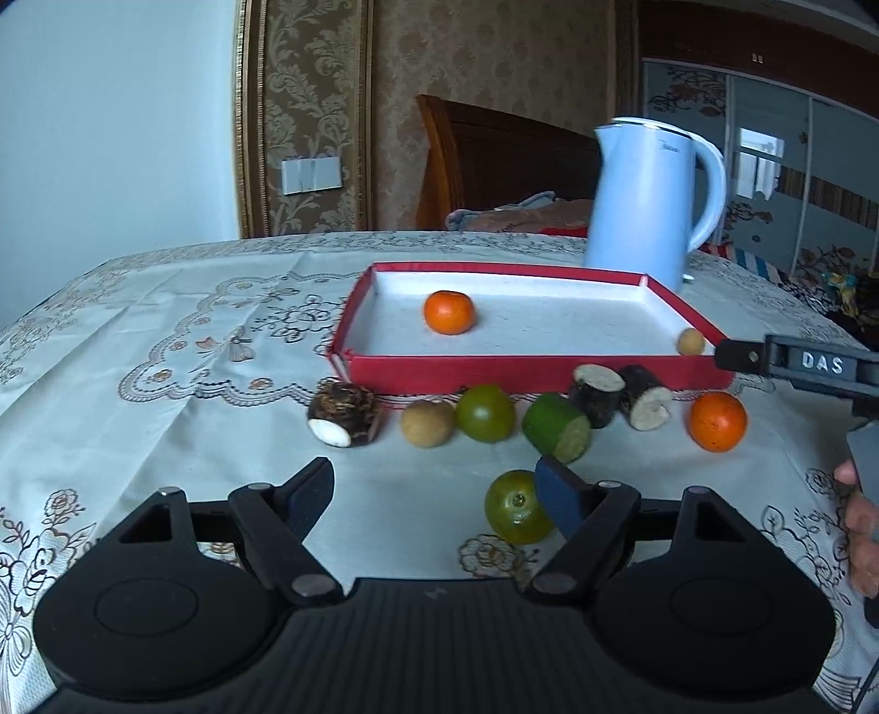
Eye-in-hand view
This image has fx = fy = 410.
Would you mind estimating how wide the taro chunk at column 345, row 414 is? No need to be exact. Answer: Around 4 cm, I'd say.
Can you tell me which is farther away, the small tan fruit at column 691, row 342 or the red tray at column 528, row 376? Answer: Farther: the small tan fruit
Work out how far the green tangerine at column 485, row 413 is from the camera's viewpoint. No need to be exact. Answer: About 22 cm.
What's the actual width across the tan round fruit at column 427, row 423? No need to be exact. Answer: About 3 cm, judging by the image.
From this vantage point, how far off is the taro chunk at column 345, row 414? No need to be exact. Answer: Looks like 22 cm.
